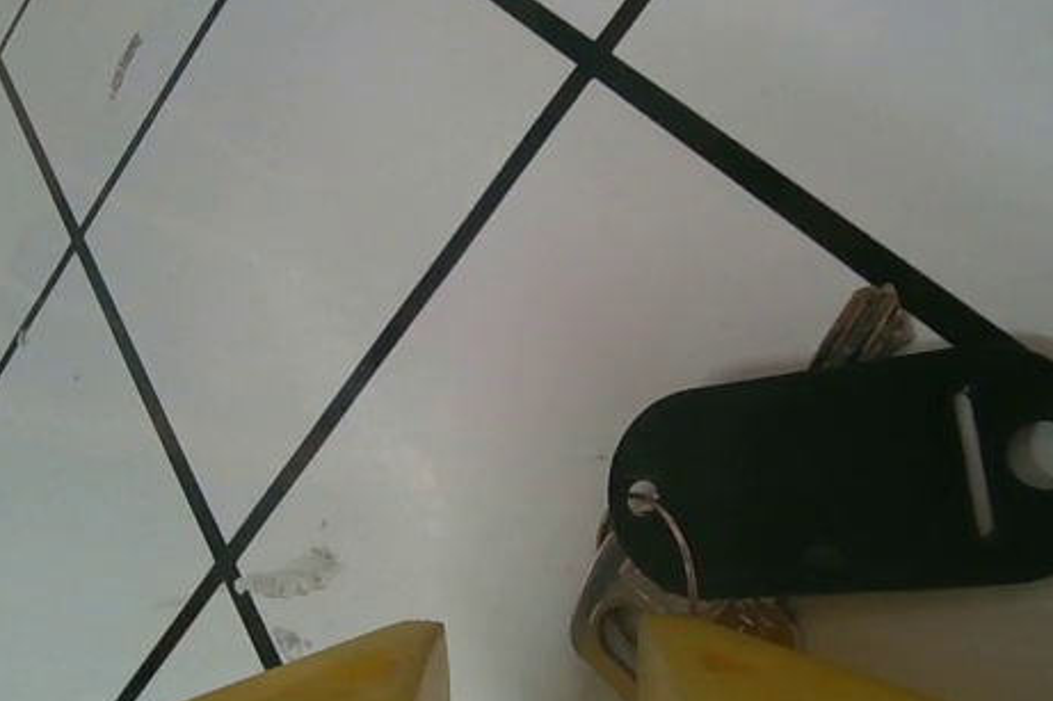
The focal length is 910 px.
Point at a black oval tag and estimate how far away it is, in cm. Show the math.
Pixel: (869, 471)
Endpoints: (858, 362), (872, 590)
Span in pixels = sqrt((872 - 858)^2 + (590 - 362)^2) = 228 px
Actual span: about 2.2 cm
Depth = focal length * actual span / span in pixels = 910 * 2.2 / 228 = 8.8 cm
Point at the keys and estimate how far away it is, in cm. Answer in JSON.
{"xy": [620, 601], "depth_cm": 10.3}
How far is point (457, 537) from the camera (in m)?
0.12
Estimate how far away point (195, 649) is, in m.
0.15
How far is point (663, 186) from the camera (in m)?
0.12
